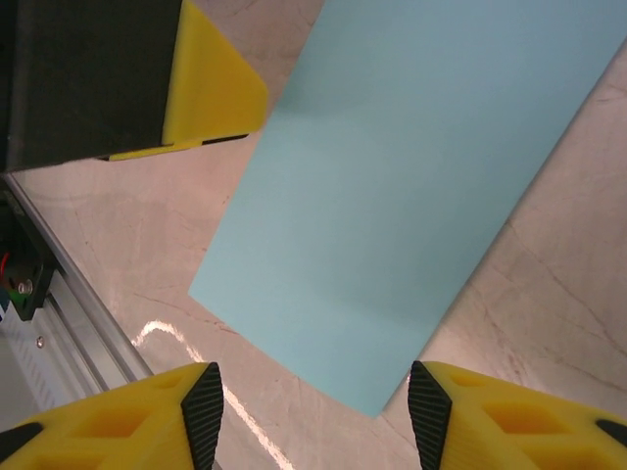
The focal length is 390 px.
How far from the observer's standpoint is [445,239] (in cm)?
14.6

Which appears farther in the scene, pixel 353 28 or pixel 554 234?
pixel 353 28

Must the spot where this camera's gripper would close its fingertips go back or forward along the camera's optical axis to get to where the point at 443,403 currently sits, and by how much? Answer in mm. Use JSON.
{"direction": "back", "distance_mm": 23}

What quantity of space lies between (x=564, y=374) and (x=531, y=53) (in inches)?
4.27

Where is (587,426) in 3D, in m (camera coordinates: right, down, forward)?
(0.043, 0.030, 0.059)

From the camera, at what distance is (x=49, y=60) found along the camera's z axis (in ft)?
0.284

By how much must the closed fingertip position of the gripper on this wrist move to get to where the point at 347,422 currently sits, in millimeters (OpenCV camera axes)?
(15, 46, 74)

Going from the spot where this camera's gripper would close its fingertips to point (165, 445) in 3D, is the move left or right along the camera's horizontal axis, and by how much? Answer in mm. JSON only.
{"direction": "left", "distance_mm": 25}

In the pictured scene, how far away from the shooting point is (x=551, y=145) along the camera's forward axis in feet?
0.418

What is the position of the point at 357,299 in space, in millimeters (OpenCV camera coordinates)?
(21, 27, 166)

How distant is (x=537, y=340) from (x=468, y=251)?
0.121ft

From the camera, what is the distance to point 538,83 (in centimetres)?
13.0

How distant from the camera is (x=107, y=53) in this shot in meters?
0.090

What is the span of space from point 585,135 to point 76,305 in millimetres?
342

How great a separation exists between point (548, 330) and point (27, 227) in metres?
0.405

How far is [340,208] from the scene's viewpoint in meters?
0.172

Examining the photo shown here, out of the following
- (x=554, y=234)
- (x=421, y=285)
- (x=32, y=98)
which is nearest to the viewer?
(x=32, y=98)

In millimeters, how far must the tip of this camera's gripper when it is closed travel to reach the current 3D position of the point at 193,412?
30

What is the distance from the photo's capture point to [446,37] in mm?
148

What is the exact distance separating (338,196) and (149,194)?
145 millimetres

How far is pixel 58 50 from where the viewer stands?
0.284ft

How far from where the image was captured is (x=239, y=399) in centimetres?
20.3

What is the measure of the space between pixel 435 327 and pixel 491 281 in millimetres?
27

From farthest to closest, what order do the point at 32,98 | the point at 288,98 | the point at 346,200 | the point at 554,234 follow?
the point at 288,98, the point at 346,200, the point at 554,234, the point at 32,98

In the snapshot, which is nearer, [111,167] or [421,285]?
[421,285]

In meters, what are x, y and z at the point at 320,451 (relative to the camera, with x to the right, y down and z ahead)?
(0.005, 0.098, 0.174)

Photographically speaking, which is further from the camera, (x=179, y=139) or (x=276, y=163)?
(x=276, y=163)
